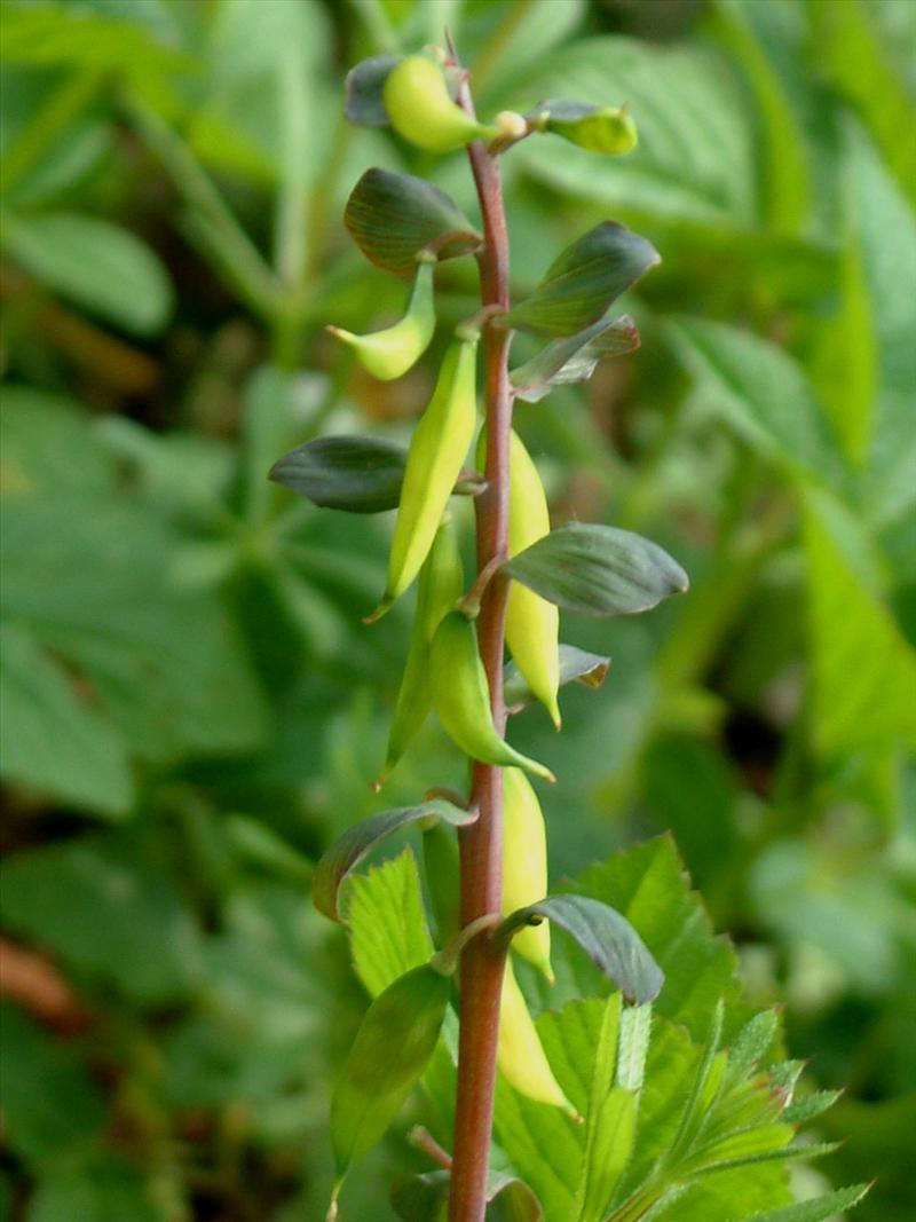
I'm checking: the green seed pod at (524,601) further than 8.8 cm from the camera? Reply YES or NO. YES
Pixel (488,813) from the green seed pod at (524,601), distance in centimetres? 1.6
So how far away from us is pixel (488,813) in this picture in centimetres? 17.2
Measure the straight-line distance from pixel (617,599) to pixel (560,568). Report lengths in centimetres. 0.5
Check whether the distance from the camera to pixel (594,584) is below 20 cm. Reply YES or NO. YES
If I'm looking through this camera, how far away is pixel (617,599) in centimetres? 16.5
